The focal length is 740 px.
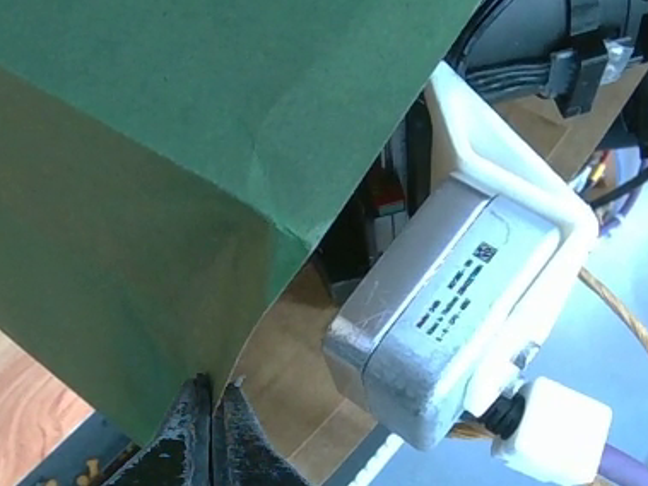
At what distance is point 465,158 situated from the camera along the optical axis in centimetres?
14.4

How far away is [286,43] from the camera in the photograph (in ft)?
0.378

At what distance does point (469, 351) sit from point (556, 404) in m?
0.041

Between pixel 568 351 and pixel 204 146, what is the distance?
547 mm

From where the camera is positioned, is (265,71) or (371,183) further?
(371,183)

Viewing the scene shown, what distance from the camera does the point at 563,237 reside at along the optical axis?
13.8 cm

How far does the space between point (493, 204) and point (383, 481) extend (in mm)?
372

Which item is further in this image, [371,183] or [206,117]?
[371,183]

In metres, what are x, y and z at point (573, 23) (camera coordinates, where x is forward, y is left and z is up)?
(0.181, -0.055, 0.049)

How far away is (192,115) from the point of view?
0.366 ft

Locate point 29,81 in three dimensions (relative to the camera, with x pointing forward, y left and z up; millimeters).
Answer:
(117, 48, 26)

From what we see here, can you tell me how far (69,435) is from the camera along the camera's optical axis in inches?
13.63

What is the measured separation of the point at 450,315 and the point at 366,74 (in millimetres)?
45

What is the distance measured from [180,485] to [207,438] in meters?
0.020

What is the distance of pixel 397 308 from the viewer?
0.443 ft

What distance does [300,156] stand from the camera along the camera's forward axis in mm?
109

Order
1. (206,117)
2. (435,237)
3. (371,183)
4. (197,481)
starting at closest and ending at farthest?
(197,481), (206,117), (435,237), (371,183)

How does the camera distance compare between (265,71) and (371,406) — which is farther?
(371,406)

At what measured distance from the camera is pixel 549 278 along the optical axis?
13.6cm

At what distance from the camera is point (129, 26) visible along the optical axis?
11.7 cm

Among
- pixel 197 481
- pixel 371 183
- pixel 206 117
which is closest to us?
pixel 197 481

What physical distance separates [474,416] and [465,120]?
5.7 cm

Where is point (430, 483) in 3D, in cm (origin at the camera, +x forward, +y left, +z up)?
(50.3, -7.1, -16.3)
